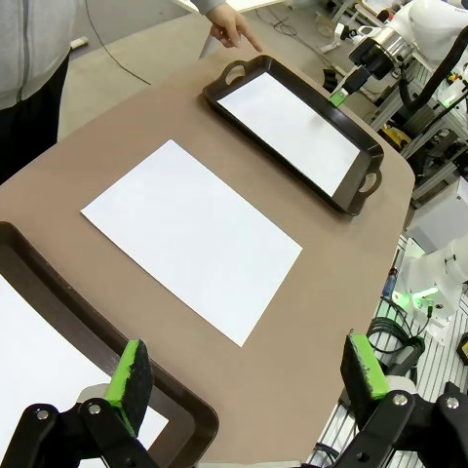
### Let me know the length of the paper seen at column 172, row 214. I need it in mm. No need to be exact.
About 296 mm

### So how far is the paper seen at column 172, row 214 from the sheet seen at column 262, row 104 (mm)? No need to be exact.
About 358 mm

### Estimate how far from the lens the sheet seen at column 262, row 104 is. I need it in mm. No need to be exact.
About 728 mm

